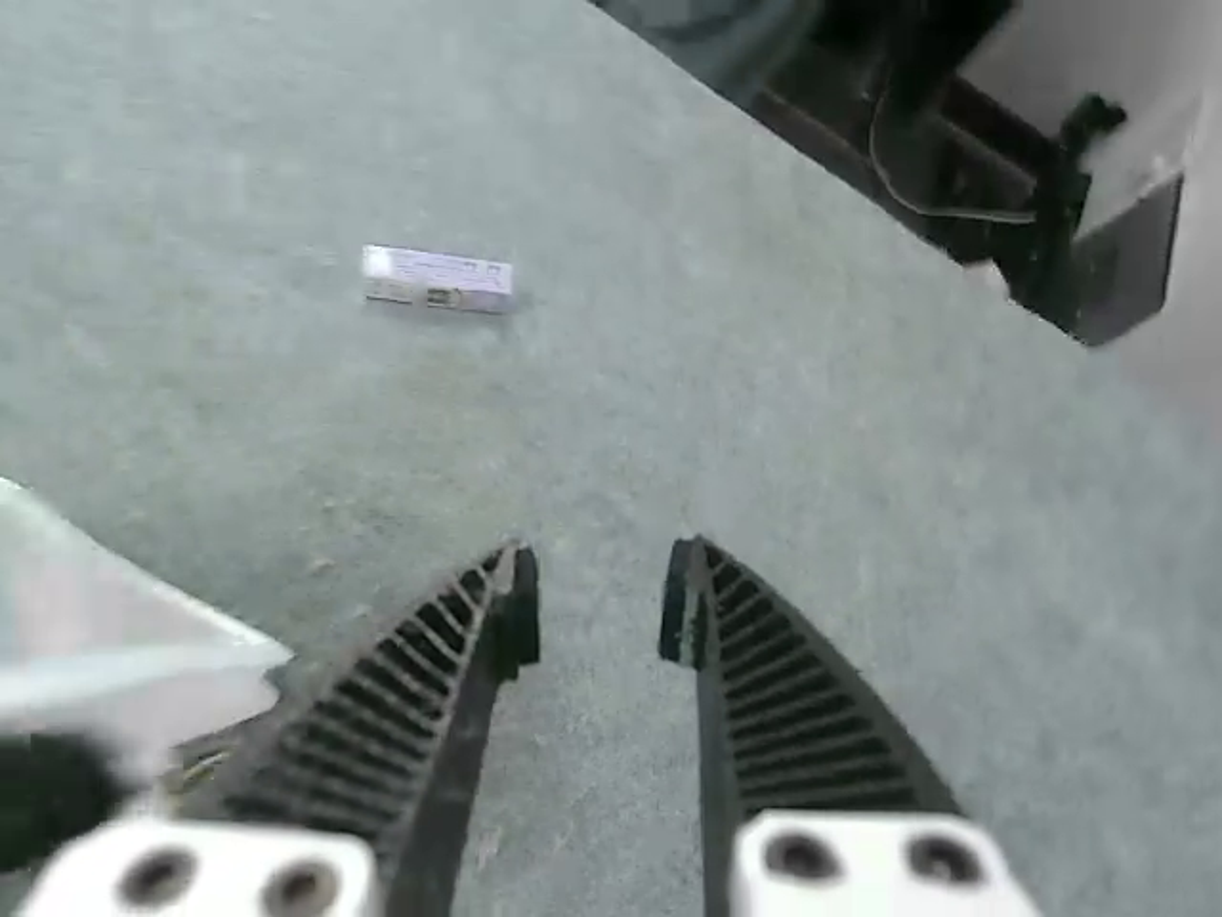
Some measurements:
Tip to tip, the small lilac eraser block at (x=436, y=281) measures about 6.2 cm.
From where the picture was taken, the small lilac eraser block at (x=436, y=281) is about 36.7 cm away.
